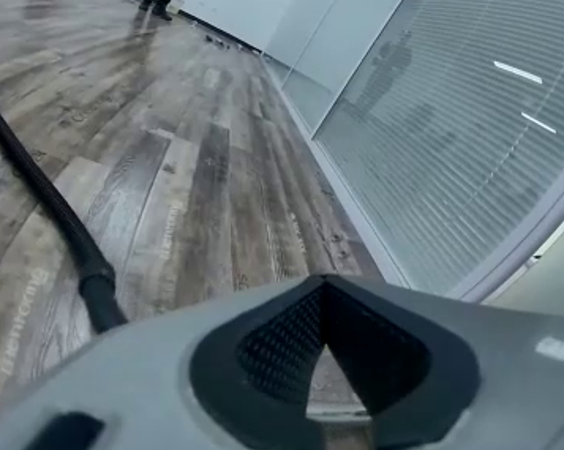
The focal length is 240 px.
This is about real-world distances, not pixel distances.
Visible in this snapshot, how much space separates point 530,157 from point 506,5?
0.593 meters

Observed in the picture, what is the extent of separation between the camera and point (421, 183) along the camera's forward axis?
683 millimetres

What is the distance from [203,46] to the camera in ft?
6.455

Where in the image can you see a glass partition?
[503,95]

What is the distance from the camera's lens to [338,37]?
1337mm

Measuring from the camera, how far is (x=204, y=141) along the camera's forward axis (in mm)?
799

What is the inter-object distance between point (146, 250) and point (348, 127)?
1.012m

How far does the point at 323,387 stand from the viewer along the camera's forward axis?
417 millimetres

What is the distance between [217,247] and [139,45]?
149.4 cm

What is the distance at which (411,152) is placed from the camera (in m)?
0.730

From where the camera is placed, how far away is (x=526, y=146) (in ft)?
1.285

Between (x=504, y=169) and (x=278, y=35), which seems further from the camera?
(x=278, y=35)

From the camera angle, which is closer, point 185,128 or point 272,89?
point 185,128

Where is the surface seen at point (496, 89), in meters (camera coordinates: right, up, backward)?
(0.624, 0.366, -0.453)

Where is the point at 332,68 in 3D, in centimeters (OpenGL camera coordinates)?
(31.5, 101.8, -132.2)

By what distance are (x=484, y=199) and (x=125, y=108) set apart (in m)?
1.123

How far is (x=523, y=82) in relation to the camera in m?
0.379

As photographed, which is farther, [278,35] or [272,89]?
[278,35]
